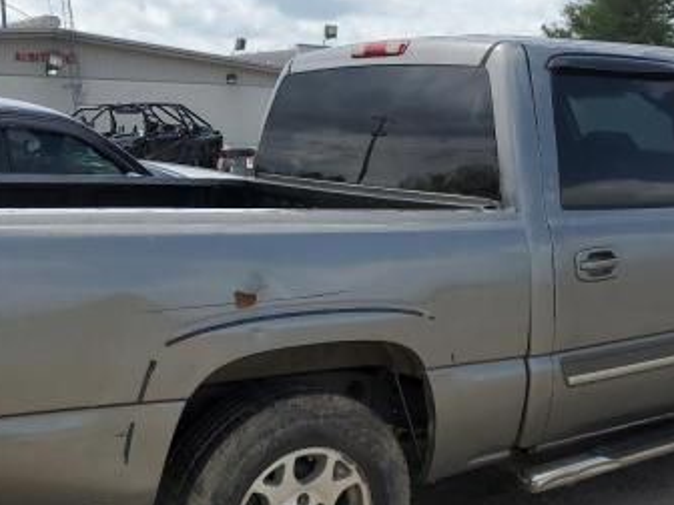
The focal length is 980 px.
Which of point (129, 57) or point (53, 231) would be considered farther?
point (129, 57)

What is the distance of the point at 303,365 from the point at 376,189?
1.08 m

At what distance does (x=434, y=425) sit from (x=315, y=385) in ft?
1.38

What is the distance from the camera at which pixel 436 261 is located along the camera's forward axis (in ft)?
10.1

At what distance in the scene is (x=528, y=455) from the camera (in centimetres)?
352

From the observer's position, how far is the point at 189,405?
9.59 feet

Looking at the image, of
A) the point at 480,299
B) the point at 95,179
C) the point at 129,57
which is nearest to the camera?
the point at 480,299

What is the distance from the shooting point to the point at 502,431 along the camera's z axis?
3.32m

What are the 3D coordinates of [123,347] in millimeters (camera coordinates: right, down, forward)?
(-552, 249, 2567)

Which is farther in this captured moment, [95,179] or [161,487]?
[95,179]

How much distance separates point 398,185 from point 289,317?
3.67ft

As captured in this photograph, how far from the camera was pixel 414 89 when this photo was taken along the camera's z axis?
3753 mm

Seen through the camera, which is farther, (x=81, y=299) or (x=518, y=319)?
(x=518, y=319)

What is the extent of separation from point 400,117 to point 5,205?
175 centimetres

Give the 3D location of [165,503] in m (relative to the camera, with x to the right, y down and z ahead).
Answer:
(-0.50, 0.73, 2.82)

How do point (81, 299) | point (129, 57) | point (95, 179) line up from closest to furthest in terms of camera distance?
point (81, 299), point (95, 179), point (129, 57)

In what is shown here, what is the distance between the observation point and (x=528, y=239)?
3262 mm

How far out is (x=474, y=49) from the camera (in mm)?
3576

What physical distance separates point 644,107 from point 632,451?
1355 mm

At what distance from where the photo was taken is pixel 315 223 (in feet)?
9.57

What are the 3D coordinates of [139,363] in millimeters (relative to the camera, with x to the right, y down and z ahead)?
(-518, 295, 2594)

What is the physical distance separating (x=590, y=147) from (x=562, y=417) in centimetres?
100

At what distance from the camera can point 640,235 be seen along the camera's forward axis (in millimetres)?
3570
